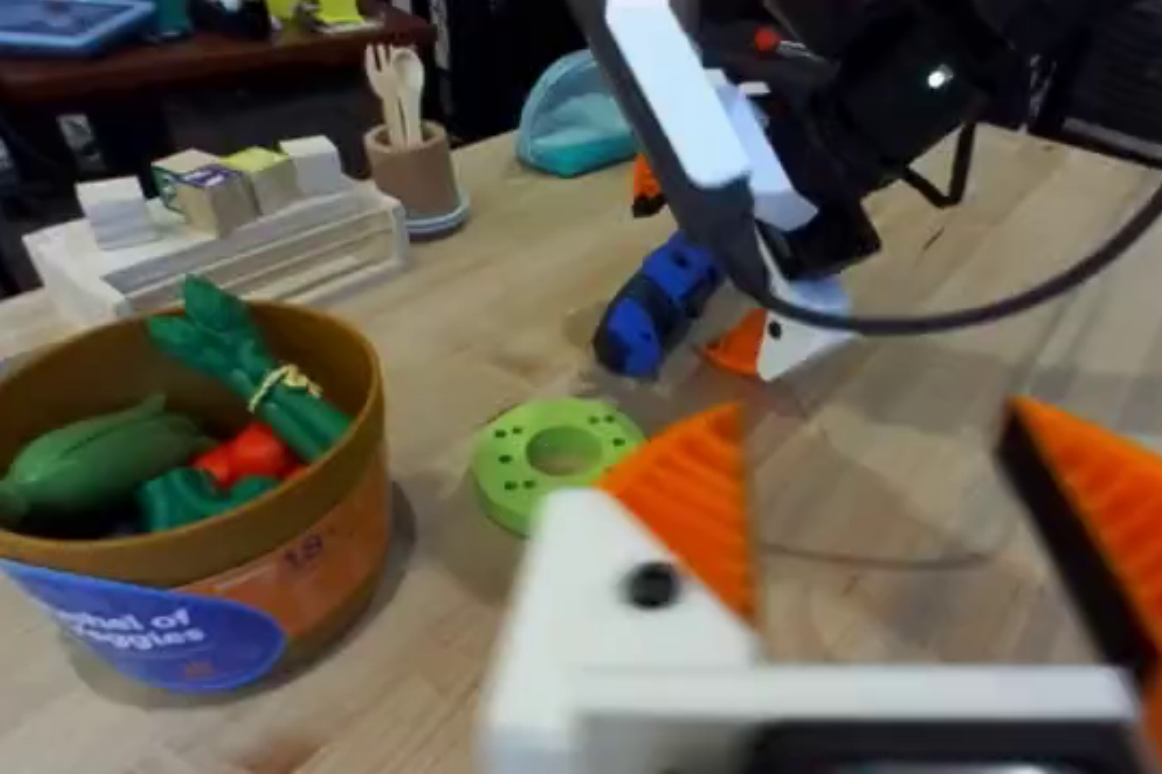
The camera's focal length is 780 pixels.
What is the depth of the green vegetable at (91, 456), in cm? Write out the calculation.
Physical size ≈ 3.3 cm
Opposite edges: (77, 422), (111, 502)
Apparent size = √((111 - 77)² + (502 - 422)²) = 87 px
Depth = focal length · physical size / apparent size = 780 · 3.3 / 87 = 29.6 cm
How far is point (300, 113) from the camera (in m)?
2.112
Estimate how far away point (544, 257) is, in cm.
58.5
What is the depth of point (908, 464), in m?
0.431
